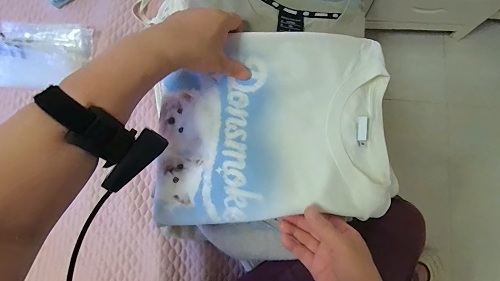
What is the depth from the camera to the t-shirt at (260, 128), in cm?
38.8
